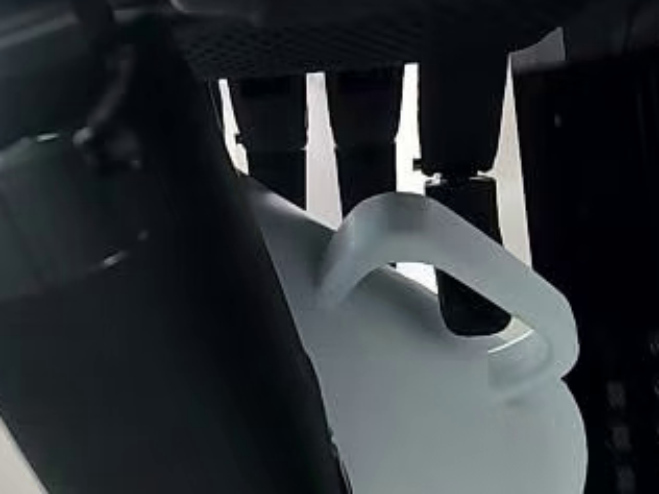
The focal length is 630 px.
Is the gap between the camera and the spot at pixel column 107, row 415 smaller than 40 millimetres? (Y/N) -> N
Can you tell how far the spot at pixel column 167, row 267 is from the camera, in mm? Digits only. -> 60
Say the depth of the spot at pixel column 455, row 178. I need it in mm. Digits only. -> 129
